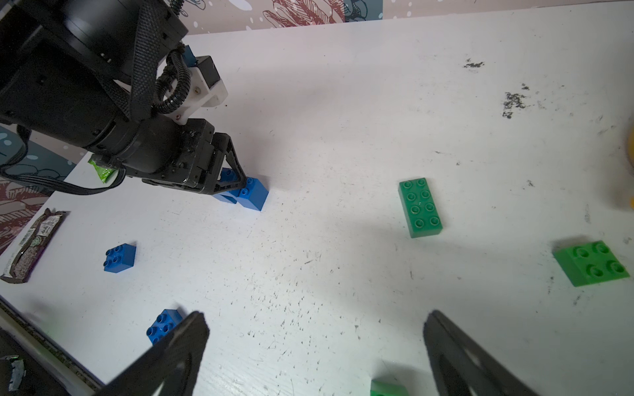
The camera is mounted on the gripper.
### Along the viewing direction, how far away is the small blue brick at (120, 256)? (in mm)
Approx. 337 mm.

### I'm curious how long the green oblong studded brick at (417, 200) is. (in mm)
Approx. 66 mm.

### The small blue brick at (120, 256) width? (in mm)
Approx. 41 mm.

### What width must the gripper clear to close on the green oblong studded brick at (417, 200)? (in mm)
Approx. 34 mm.

### the depth at the green oblong studded brick at (417, 200)? (in mm)
Approx. 266 mm.

